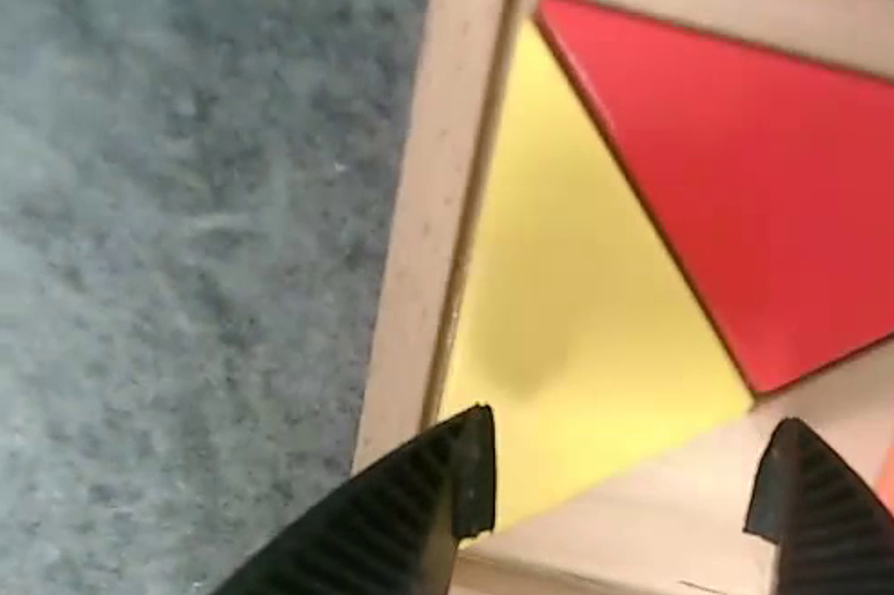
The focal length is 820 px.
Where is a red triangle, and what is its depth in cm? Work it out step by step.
Location: (831, 204)
Edges: (757, 389), (841, 71)
Size in pixels = sqrt((841 - 757)^2 + (389 - 71)^2) = 329 px
Physical size ≈ 4.9 cm
Distance from the camera = focal length * physical size / size in pixels = 820 * 4.9 / 329 = 12.2 cm
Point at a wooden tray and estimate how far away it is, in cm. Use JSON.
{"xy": [641, 575], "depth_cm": 15.5}
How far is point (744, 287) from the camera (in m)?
0.125
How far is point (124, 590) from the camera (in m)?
0.168
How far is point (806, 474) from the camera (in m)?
0.110
